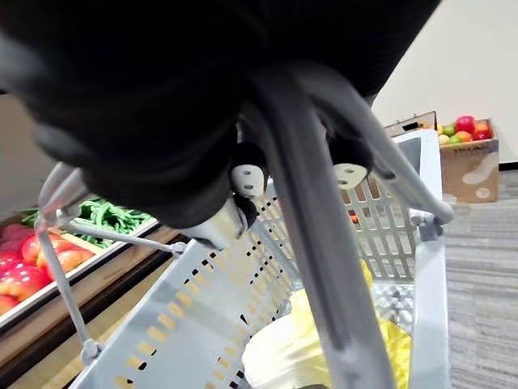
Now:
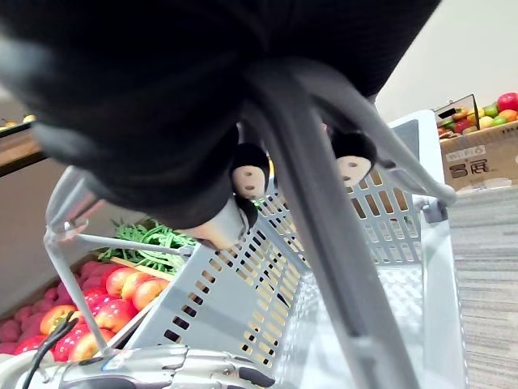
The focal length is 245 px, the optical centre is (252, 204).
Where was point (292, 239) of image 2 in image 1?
hidden
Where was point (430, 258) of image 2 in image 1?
moved
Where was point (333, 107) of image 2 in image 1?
on the gripper
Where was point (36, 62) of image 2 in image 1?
on the gripper
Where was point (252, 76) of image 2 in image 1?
on the gripper
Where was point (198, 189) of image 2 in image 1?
on the gripper
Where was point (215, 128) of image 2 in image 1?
on the gripper
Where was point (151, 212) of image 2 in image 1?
on the gripper
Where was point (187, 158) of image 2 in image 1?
on the gripper
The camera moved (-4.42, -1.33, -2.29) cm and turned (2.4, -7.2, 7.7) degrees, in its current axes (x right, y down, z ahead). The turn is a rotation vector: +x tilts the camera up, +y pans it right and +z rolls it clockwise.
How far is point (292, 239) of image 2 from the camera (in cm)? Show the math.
Match in image 1: hidden, so can't triangulate
Depth ≈ 40.5 cm
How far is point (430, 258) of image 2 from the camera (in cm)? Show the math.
Match in image 1: it moved, so can't triangulate
Depth ≈ 12.9 cm
